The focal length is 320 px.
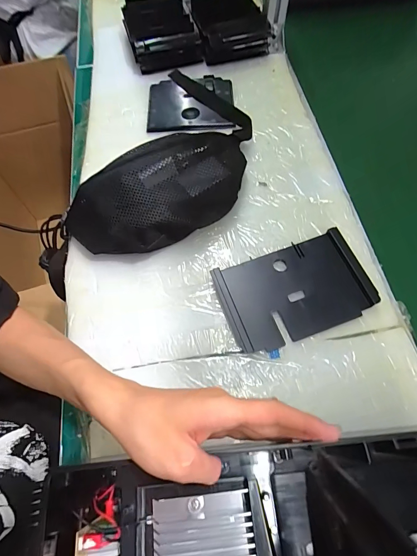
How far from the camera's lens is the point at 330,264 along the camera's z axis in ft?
1.392

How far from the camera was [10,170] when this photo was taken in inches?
57.29

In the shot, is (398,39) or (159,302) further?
(398,39)

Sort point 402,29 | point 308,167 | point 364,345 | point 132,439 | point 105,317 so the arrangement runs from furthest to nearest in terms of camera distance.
point 402,29 > point 308,167 > point 105,317 > point 364,345 > point 132,439

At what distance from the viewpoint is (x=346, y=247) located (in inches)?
17.08

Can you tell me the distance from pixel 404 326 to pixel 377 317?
0.035 metres

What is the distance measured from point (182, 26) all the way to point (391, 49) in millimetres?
571

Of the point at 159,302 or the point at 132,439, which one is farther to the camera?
the point at 159,302

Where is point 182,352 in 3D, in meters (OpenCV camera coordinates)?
(-0.032, 0.093, 0.396)

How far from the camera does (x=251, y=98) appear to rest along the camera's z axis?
0.591 metres

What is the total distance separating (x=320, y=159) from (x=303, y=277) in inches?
8.71

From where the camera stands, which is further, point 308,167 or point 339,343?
point 308,167

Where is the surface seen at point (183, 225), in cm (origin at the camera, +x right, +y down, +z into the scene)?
(-3.3, -7.0, 42.5)

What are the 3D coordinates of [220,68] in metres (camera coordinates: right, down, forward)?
(0.024, -0.414, 0.628)

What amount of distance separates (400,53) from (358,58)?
0.366ft

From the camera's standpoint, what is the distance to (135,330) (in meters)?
0.412

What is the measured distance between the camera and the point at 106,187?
1.348 ft

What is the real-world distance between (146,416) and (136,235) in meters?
0.255

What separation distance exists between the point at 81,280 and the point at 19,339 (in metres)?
0.156

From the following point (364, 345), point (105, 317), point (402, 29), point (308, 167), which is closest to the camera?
point (364, 345)

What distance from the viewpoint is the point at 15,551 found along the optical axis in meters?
0.289

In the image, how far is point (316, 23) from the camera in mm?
695

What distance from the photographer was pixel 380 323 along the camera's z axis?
0.396 meters
